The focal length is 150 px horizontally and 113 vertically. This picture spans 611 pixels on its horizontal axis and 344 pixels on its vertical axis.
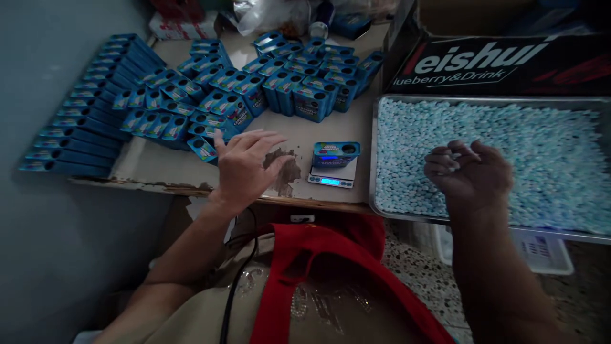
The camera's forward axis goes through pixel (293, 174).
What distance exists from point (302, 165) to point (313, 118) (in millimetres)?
166

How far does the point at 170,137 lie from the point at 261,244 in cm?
35.3

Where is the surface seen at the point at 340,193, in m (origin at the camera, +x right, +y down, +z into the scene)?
(0.109, 0.058, 0.352)

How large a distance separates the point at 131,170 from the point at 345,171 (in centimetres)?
57.3

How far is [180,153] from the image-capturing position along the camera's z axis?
41.3cm

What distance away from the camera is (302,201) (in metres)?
0.35

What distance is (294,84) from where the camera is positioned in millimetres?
337

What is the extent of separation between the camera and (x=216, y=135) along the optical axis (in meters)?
0.23

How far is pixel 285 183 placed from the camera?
0.37 meters

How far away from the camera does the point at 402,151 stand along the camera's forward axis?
361 mm

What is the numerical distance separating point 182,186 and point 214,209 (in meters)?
0.25

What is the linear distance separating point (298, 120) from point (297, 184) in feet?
0.75

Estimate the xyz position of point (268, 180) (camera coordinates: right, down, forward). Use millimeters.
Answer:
(-34, 11, 211)

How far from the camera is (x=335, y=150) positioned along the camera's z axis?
27.1 cm

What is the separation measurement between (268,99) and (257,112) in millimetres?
57

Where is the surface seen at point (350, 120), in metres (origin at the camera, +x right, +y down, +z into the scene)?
(0.153, -0.193, 0.412)

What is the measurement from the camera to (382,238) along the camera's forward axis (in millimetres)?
397

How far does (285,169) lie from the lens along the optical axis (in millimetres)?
379
